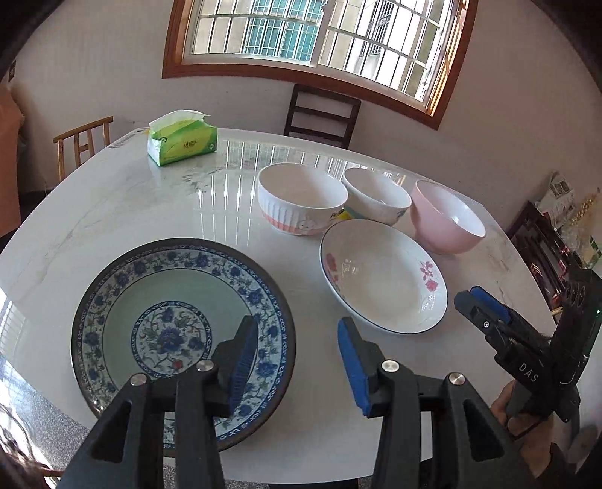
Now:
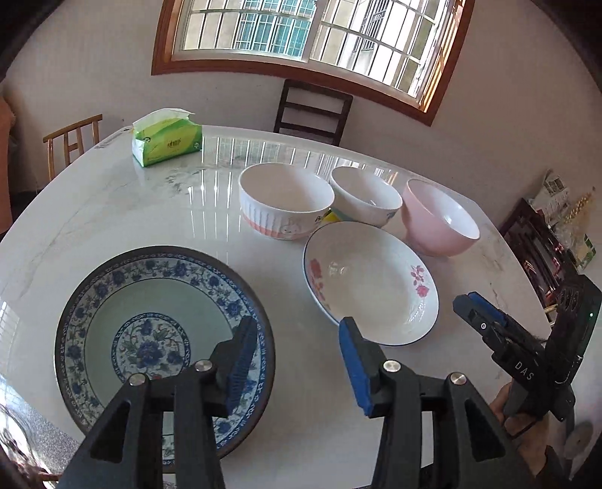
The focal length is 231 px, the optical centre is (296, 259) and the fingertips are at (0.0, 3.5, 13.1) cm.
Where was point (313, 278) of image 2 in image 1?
[329, 270]
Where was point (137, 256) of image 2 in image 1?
[158, 247]
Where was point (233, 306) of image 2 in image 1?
[254, 294]
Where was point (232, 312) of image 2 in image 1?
[253, 300]
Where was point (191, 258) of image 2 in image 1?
[213, 249]
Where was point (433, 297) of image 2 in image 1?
[442, 291]
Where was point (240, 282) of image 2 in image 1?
[261, 272]
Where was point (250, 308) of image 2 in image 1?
[271, 296]
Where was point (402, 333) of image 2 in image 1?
[413, 324]
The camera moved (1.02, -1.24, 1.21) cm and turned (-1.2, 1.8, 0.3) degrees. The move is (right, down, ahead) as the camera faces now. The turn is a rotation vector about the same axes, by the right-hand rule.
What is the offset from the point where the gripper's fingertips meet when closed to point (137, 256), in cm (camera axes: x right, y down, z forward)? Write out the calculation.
Same point in image 1: (158, 247)
Lens distortion: too large to triangulate
Estimated depth ~ 18.8 cm
Right of the camera ~ -15.7 cm
Down from the camera ~ -0.3 cm
Offset = (right, down, depth) - fingertips = (-15.7, -0.3, 18.8) - (0.0, 3.5, 13.1) = (-15.7, -3.8, 5.7) cm
Between the fingers? no
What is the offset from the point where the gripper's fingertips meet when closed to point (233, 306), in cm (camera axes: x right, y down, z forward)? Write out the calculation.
Same point in image 1: (254, 294)
Lens distortion: too large to triangulate
Estimated depth ~ 19.0 cm
Right of the camera ~ -5.4 cm
Down from the camera ~ 4.0 cm
Offset = (right, down, depth) - fingertips = (-5.4, 4.0, 19.0) - (0.0, 3.5, 13.1) = (-5.4, 0.5, 5.9) cm
Between the fingers? no
